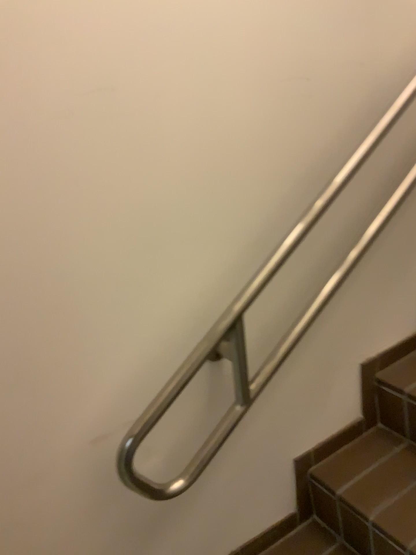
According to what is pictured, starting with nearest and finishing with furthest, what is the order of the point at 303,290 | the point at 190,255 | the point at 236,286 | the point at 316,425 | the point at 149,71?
the point at 149,71 < the point at 190,255 < the point at 236,286 < the point at 303,290 < the point at 316,425

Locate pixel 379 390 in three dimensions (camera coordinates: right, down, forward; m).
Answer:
(0.50, 0.34, 1.34)

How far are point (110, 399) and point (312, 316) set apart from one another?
1.56 feet

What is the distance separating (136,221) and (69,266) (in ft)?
0.49

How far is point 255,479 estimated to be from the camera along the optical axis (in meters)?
1.21

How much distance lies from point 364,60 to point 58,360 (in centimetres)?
95

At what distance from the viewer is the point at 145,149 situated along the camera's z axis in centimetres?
84

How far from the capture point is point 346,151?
113 centimetres

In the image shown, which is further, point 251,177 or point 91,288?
point 251,177

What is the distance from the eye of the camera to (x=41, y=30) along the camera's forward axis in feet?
2.33

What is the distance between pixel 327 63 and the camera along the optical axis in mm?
1033

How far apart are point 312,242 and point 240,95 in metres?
0.40

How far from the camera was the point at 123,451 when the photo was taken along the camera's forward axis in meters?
0.96

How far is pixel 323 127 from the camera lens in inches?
42.1

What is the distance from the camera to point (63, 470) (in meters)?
0.89

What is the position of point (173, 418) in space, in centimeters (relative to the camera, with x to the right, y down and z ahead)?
(-7, 32, 101)

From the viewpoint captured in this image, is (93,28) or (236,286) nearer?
(93,28)

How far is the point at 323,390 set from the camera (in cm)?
128

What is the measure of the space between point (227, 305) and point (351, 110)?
57 cm

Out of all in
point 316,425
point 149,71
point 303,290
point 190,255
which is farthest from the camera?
point 316,425

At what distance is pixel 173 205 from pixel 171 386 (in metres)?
0.34

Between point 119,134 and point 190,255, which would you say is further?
point 190,255

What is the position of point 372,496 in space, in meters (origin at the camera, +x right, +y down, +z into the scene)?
(0.42, 0.57, 1.17)
